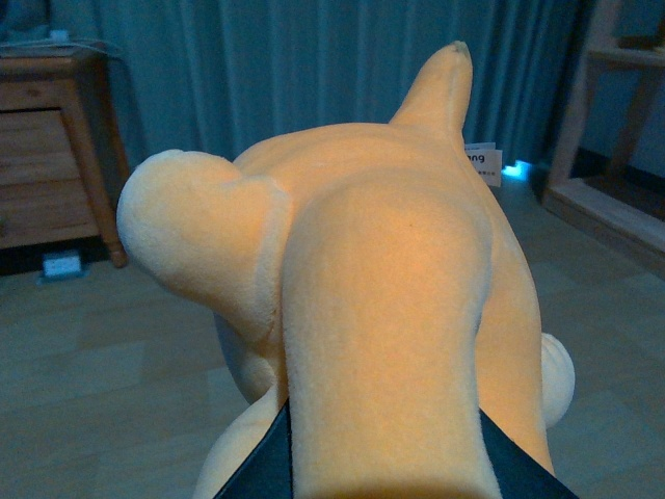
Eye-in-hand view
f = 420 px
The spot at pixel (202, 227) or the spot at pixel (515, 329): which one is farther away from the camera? The spot at pixel (515, 329) sits farther back.
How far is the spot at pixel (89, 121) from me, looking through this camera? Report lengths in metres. Roughly 0.992 meters.
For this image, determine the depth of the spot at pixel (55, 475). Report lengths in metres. 0.652 meters from the camera.
